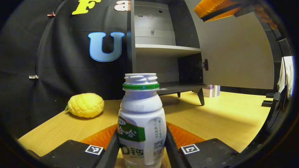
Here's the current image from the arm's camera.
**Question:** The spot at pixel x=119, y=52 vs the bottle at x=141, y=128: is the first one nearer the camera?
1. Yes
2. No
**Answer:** 2.

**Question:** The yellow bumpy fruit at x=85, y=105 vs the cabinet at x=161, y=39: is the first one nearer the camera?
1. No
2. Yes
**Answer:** 2.

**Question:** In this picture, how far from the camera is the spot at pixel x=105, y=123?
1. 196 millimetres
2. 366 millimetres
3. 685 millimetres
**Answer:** 2.

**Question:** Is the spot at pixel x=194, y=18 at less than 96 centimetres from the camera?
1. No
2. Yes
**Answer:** 2.

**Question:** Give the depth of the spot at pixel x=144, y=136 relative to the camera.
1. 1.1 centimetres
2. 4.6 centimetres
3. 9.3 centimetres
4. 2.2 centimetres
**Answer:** 3.

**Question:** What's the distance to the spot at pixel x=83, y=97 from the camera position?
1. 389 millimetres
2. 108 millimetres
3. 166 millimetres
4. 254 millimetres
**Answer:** 1.

